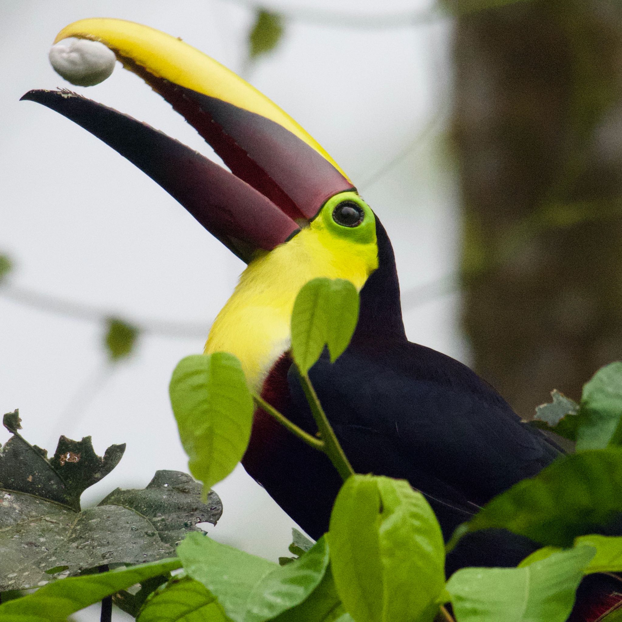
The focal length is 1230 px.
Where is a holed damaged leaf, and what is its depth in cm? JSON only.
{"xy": [170, 504], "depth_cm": 60.7}
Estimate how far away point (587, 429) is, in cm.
47.8
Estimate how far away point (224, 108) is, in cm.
85.4
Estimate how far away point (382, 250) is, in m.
0.879
